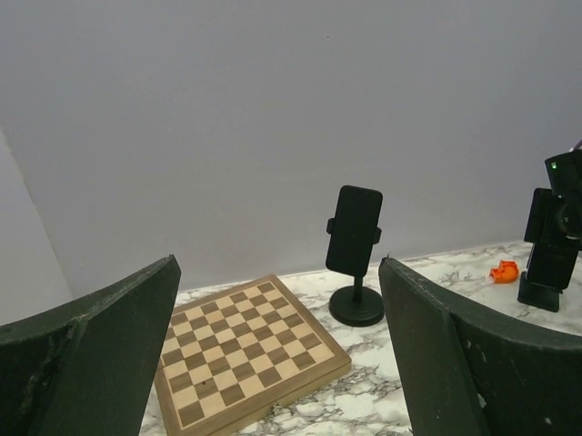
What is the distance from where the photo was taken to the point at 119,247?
0.730m

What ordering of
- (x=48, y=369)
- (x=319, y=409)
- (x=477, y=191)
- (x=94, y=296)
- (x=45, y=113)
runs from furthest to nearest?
(x=477, y=191) > (x=45, y=113) > (x=319, y=409) > (x=94, y=296) > (x=48, y=369)

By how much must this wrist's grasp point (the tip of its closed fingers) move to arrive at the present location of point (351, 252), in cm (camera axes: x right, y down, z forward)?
(10.2, 3.1, 43.6)

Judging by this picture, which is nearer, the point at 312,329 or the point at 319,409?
the point at 319,409

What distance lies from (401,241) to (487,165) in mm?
261

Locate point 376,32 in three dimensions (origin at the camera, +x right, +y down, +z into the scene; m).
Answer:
(0.151, -0.348, 0.647)

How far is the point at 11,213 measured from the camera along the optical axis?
1.914 ft

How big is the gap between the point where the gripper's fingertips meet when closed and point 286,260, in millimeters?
674

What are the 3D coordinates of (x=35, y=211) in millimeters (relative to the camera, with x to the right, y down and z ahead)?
(-485, -21, 660)

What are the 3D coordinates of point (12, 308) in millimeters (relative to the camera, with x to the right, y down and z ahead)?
(-436, 133, 546)

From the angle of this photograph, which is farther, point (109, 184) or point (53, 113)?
point (109, 184)

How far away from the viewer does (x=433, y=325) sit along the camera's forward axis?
95 millimetres

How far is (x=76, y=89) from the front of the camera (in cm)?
59.6

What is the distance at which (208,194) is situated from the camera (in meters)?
0.719

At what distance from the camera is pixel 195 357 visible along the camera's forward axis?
0.588 metres

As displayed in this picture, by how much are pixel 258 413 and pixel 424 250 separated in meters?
0.570

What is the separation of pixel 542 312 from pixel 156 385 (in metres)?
0.710

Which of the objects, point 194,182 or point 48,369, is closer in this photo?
point 48,369

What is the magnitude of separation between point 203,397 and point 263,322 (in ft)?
0.568

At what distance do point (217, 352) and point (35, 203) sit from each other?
44.4cm

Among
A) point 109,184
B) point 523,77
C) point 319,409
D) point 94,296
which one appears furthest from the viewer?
point 523,77

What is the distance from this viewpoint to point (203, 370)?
564 mm

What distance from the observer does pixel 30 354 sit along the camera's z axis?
0.066 meters

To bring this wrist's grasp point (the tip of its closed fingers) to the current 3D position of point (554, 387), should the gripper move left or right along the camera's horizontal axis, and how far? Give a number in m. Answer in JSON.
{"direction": "right", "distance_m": 0.046}

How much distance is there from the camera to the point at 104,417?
9.1 cm

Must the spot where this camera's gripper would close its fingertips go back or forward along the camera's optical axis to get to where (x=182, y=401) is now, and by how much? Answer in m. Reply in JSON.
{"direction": "forward", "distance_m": 0.367}

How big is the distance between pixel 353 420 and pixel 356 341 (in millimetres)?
153
